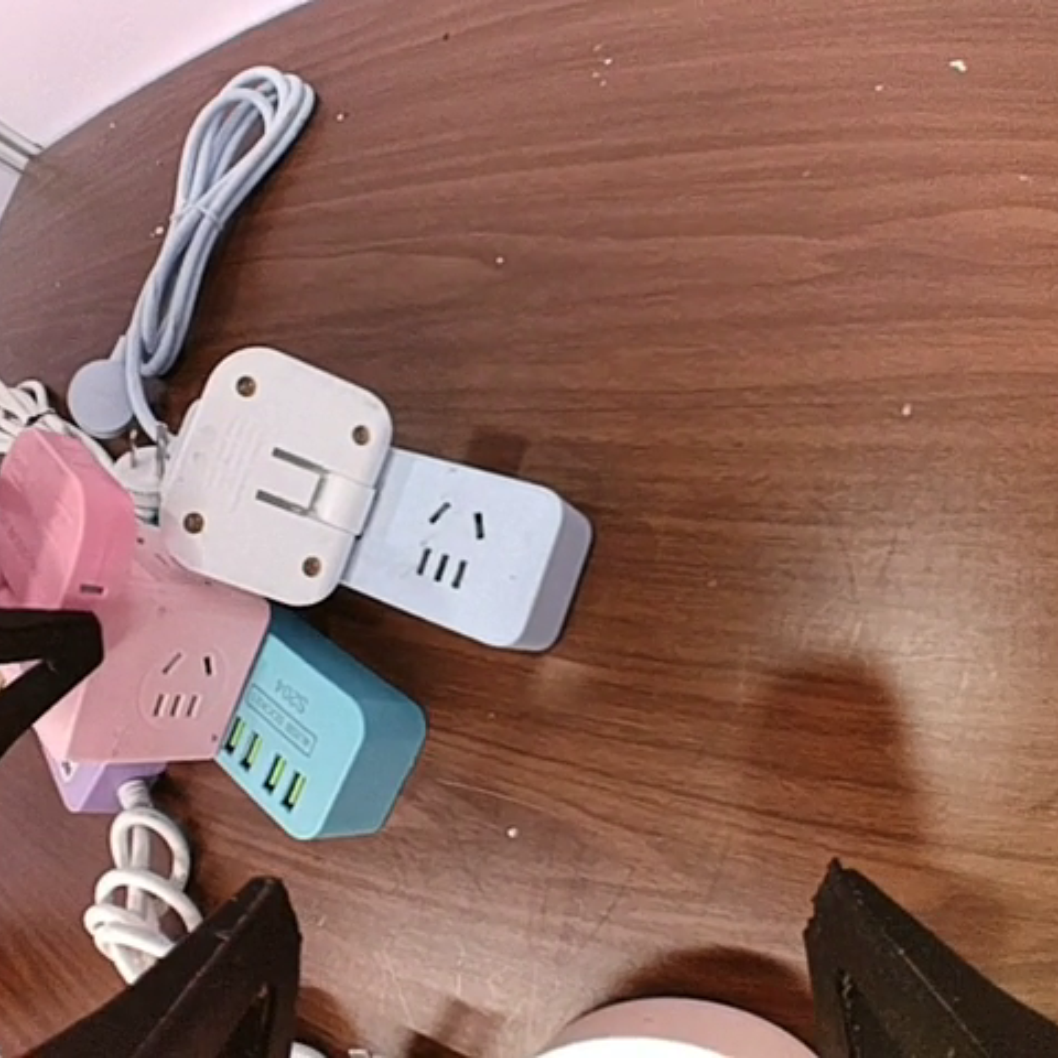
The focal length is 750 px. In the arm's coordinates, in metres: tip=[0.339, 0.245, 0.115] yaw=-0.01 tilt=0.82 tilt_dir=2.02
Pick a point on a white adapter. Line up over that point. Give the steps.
White adapter: at (470, 549)
Where the gripper would land: (724, 835)
Error right in the picture ≈ -0.057 m
Error up in the picture ≈ 0.078 m
Picture right, in the arm's axes = (cos(yaw), sin(yaw)) = (cos(-0.01), sin(-0.01)) = (1.000, -0.010)
Picture up, in the arm's axes = (-sin(yaw), cos(yaw)) = (0.010, 1.000)
Move = error right × picture right + error up × picture up = -0.057 × (1.000, -0.010) + 0.078 × (0.010, 1.000) = (-0.056, 0.079) m
New position = tip + move = (0.339, 0.245) + (-0.056, 0.079) = (0.283, 0.324) m
Length of the move = √((-0.056)² + 0.079²) = 0.097 m
Lined up before the move (within 0.02 m)? 0.097 ≥ 0.02, so no
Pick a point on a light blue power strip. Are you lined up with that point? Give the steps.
Light blue power strip: at (322, 743)
Where the gripper would land: (724, 835)
Error right in the picture ≈ -0.106 m
Error up in the picture ≈ 0.026 m
Picture right, in the arm's axes = (cos(yaw), sin(yaw)) = (cos(-0.01), sin(-0.01)) = (1.000, -0.010)
Picture up, in the arm's axes = (-sin(yaw), cos(yaw)) = (0.010, 1.000)
Move = error right × picture right + error up × picture up = -0.106 × (1.000, -0.010) + 0.026 × (0.010, 1.000) = (-0.106, 0.027) m
New position = tip + move = (0.339, 0.245) + (-0.106, 0.027) = (0.233, 0.272) m
Length of the move = √((-0.106)² + 0.027²) = 0.109 m
Lined up (within 0.02 m)? 0.109 ≥ 0.02, so no
